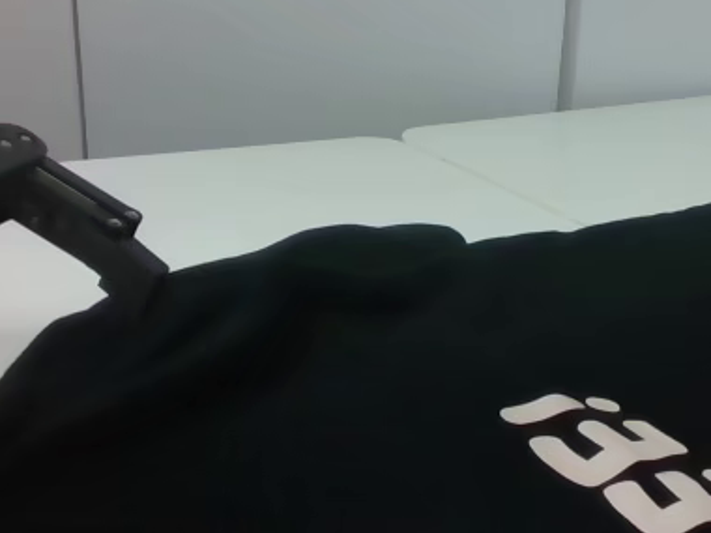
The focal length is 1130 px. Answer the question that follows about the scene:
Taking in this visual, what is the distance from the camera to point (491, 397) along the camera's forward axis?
446mm

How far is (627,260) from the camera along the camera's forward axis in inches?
23.47

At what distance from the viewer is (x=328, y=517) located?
0.37 metres

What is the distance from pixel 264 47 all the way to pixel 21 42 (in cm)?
18.0

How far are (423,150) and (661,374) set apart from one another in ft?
1.26

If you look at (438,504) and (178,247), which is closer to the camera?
(438,504)

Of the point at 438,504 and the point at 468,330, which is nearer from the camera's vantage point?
the point at 438,504

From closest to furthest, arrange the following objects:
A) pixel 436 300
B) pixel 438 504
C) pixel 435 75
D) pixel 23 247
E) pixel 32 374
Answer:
pixel 438 504 → pixel 32 374 → pixel 436 300 → pixel 23 247 → pixel 435 75

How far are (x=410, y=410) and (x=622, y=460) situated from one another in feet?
0.27

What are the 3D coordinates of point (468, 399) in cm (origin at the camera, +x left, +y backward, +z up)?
(-4.4, -44.4, -5.2)

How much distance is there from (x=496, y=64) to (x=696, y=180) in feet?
0.84

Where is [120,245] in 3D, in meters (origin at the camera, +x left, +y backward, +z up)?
(0.076, -0.381, 0.007)

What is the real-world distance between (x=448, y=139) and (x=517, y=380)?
0.42m

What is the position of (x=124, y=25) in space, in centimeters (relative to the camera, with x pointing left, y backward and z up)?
(17.1, -86.6, 18.0)

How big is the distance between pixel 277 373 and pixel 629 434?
0.14 m

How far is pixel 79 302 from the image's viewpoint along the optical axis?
1.792ft

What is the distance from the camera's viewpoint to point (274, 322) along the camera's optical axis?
481mm

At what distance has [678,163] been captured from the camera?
0.81 meters

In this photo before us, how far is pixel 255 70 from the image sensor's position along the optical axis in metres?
0.90

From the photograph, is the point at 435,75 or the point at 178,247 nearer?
the point at 178,247

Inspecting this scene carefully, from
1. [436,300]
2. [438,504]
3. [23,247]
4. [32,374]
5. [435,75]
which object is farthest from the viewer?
[435,75]

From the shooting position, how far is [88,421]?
0.41 meters

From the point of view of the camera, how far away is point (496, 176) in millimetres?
763
